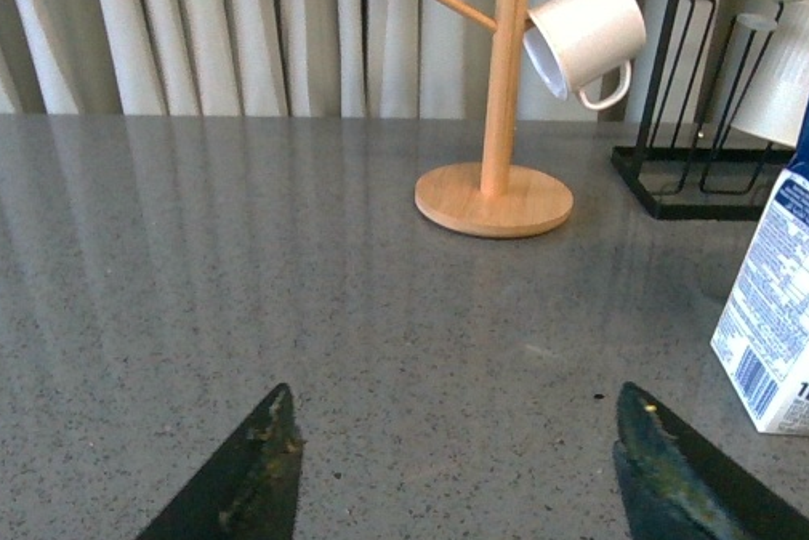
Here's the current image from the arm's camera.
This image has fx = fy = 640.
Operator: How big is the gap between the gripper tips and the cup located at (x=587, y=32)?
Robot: 16 inches
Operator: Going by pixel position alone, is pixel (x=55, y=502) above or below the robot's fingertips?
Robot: below
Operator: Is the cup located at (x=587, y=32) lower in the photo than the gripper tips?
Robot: no
